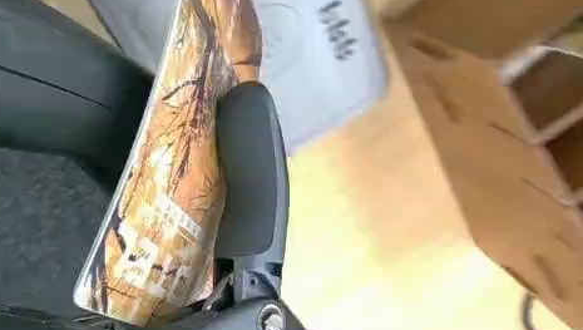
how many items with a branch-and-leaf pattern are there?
one
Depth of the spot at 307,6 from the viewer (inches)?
8.2
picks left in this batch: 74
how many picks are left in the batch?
74 picks
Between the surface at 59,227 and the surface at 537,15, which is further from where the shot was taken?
surface at 59,227
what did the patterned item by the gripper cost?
can't tell from the photo
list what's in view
A dark gripper, an orange-brown patterned item, a pale panel with dark markings, a brown box-like structure and a light tan surface.
